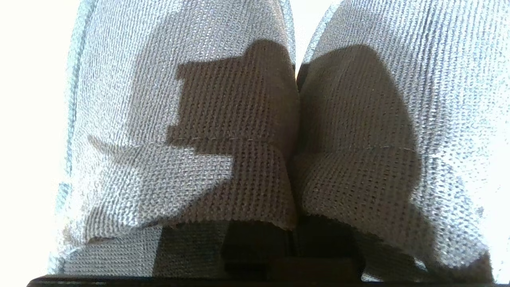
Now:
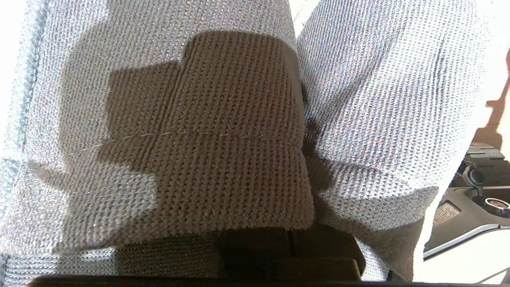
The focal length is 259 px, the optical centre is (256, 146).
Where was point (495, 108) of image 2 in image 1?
out of view
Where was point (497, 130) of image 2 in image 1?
out of view
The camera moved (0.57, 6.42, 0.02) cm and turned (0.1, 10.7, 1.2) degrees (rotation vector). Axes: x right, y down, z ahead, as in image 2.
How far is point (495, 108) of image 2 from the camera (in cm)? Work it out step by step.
Same point in image 1: out of view, so can't triangulate
Depth by eye ≈ 45.1 cm
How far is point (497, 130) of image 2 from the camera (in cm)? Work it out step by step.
Same point in image 1: out of view, so can't triangulate
Depth by eye ≈ 46.7 cm
